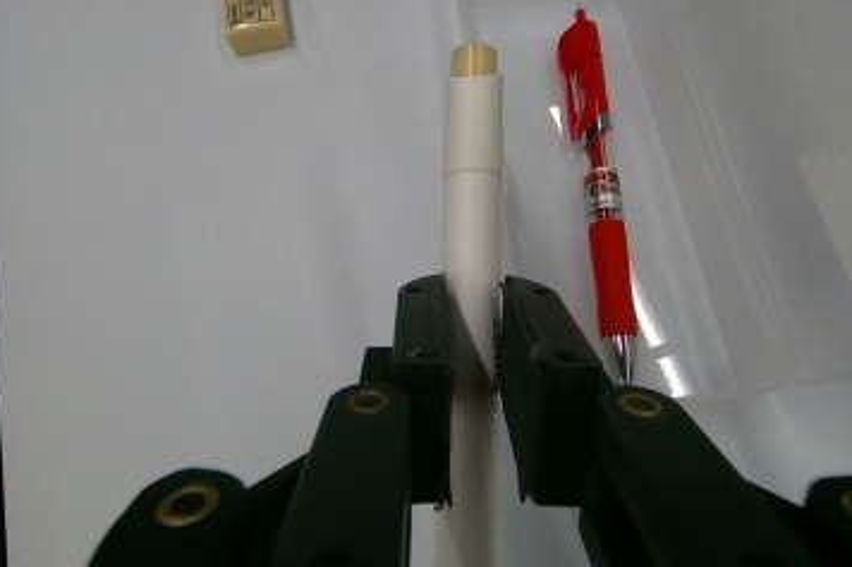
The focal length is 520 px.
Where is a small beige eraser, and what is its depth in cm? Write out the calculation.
Pixel: (257, 34)
Opposite edges: (225, 24), (284, 20)
Size in pixels = √((284 - 225)² + (24 - 20)²) = 59 px
Real size ≈ 2.3 cm
Distance = focal length · real size / size in pixels = 520 · 2.3 / 59 = 20.3 cm
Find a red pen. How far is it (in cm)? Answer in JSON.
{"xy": [580, 65], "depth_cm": 19.1}
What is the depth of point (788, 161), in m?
0.19
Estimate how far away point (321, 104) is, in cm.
20.1
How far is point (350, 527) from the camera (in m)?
0.05
